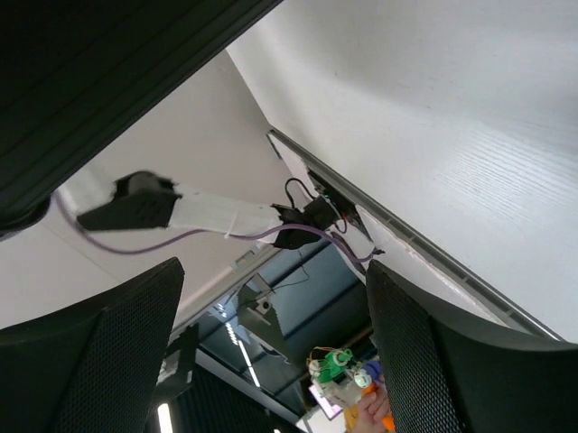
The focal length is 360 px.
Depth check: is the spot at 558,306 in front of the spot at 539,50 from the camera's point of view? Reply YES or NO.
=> NO
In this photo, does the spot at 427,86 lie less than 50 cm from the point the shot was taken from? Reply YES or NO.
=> YES
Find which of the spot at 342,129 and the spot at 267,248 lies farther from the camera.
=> My answer is the spot at 267,248.
